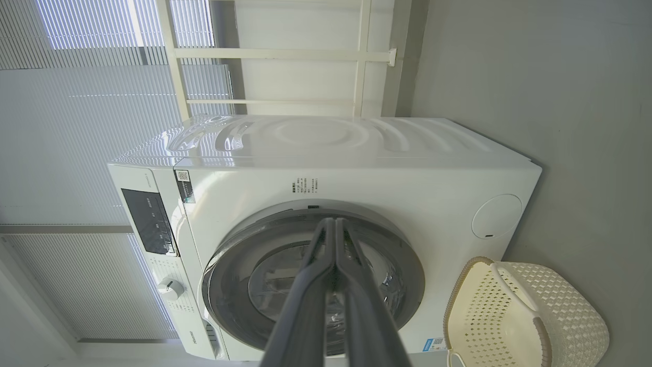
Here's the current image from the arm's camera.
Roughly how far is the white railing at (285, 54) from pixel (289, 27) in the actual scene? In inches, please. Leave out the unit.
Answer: 4.2
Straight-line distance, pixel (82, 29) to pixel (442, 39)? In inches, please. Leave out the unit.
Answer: 56.7
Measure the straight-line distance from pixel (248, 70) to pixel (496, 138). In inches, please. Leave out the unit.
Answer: 39.0
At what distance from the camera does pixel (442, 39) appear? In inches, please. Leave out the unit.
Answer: 34.3
